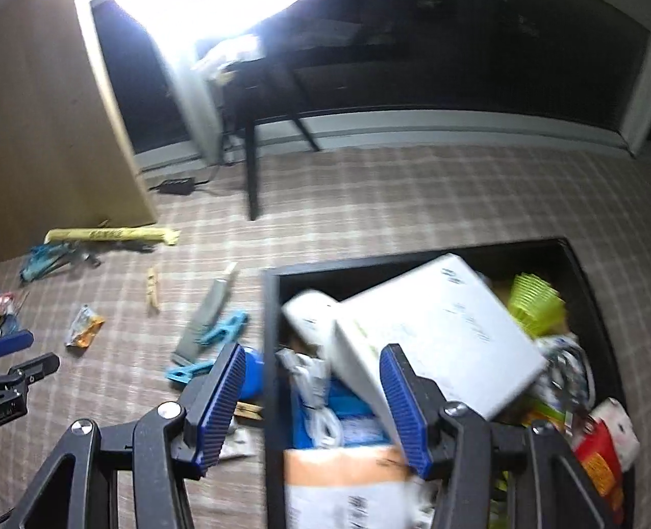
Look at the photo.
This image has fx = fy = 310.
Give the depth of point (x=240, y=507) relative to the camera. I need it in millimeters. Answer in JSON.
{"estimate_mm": 201}
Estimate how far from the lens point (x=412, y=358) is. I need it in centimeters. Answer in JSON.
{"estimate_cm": 18.9}
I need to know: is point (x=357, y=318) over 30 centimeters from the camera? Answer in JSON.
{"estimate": false}
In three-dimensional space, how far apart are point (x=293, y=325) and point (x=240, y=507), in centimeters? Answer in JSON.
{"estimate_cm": 17.2}
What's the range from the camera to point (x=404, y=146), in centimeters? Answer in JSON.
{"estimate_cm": 43.4}
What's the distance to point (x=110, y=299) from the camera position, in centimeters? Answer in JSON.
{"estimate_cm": 32.9}
